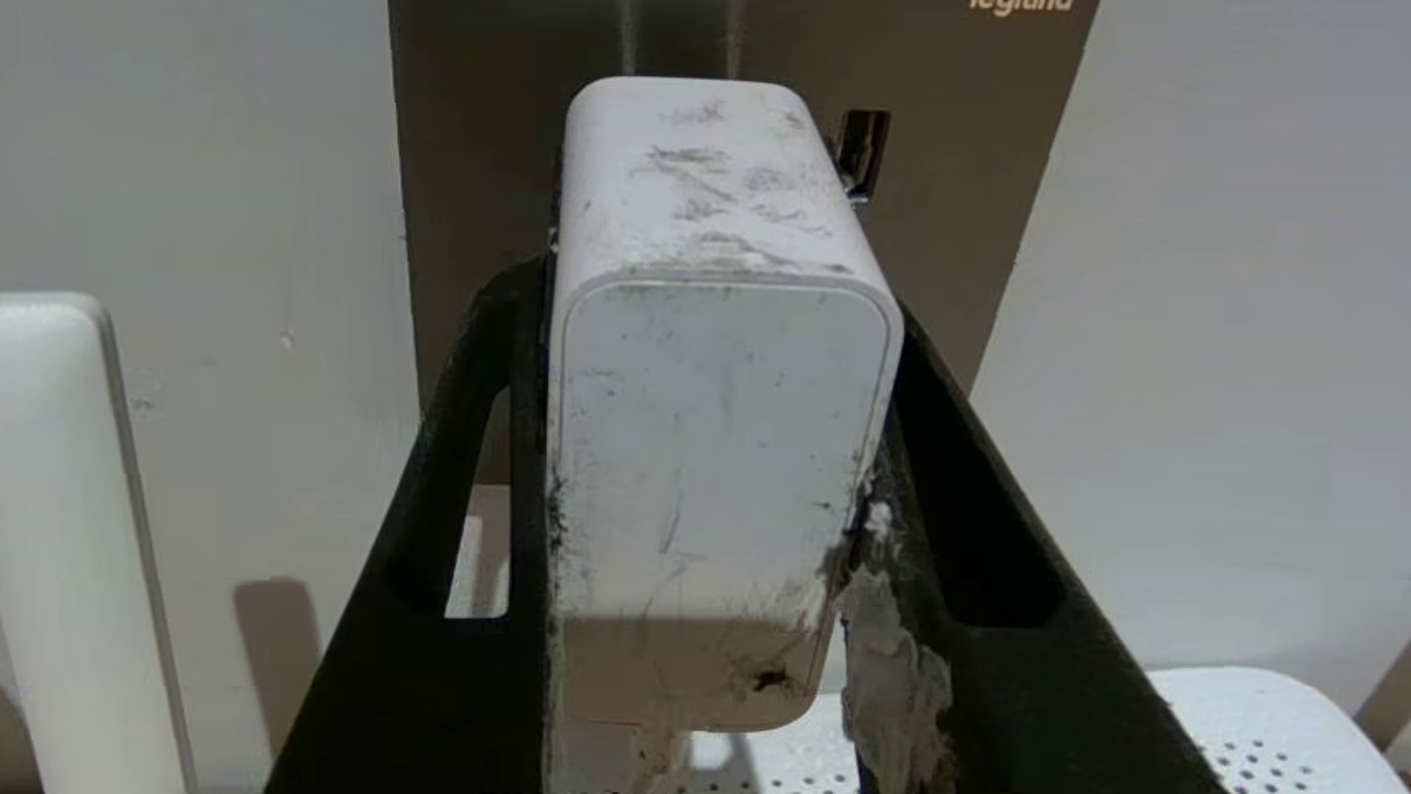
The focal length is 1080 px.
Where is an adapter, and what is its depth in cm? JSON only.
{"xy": [714, 395], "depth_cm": 9.2}
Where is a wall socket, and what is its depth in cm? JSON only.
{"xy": [747, 62], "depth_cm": 13.1}
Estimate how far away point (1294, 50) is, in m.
0.144
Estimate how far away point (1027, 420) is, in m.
0.182
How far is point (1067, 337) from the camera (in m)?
0.172
